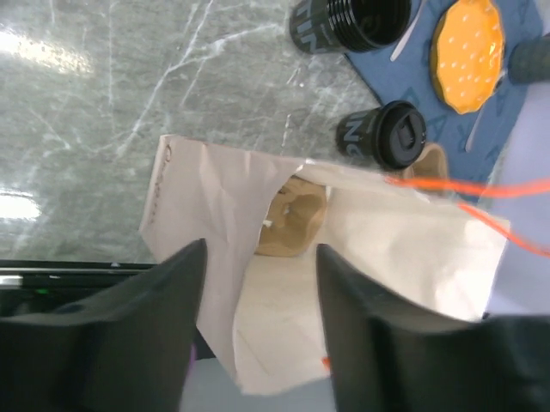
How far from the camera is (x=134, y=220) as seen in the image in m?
0.375

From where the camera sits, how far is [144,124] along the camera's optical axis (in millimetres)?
360

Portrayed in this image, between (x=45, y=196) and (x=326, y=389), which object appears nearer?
(x=45, y=196)

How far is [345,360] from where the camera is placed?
9.1cm

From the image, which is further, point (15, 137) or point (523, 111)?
point (523, 111)

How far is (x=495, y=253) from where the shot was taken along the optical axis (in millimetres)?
273

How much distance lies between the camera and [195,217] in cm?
25.0

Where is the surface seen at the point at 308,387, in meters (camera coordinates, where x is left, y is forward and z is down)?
(-0.060, 0.574, 0.308)

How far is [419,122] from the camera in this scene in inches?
16.74

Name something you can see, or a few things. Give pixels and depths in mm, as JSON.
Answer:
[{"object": "takeout coffee", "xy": [391, 133], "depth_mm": 401}, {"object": "orange plate", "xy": [467, 51], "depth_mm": 597}]

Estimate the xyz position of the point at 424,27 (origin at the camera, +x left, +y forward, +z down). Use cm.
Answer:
(-24.2, 53.6, -29.2)

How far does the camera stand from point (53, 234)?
1.106 ft

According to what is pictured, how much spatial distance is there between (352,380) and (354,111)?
18.66 inches

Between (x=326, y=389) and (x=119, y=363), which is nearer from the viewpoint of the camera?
(x=119, y=363)

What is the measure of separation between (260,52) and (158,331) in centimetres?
39.0

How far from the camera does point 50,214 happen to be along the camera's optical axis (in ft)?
1.090

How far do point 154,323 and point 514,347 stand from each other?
0.259 feet

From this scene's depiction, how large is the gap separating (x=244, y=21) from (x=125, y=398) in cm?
41.1
